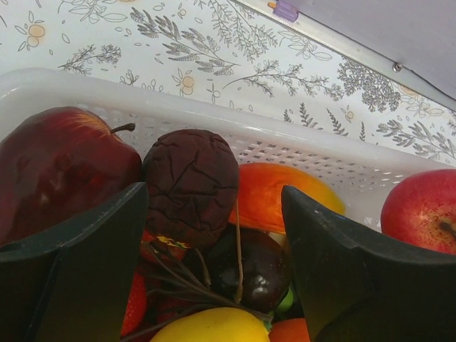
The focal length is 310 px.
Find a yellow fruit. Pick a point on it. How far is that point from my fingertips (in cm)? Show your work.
Where the fingertips would meet: at (213, 192), depth ≈ 14.9 cm
Yellow fruit: at (218, 324), depth ≈ 16.7 cm
Ahead = object depth − fingertip depth = 16.7 − 14.9 = 1.8 cm
Right of the fingertips ≈ 0.2 cm
Down from the fingertips ≈ 7.4 cm
Distance = √(ahead² + right² + down²) = √(1.8² + 0.2² + 7.4²) = 7.6 cm
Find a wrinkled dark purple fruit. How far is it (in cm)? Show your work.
Location: (189, 171)
Edge pixels: (190, 129), (190, 247)
Size in the image = 247 − 129 = 118 px
Physical size ≈ 6.7 cm
Distance = focal length × physical size / size in the image = 310 × 6.7 / 118 = 17.6 cm
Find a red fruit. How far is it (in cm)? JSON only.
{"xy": [137, 302], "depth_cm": 18.5}
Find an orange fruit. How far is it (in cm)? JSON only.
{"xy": [290, 330], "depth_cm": 19.2}
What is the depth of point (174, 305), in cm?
20.6
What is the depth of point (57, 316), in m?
0.067
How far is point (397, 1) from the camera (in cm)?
27.7
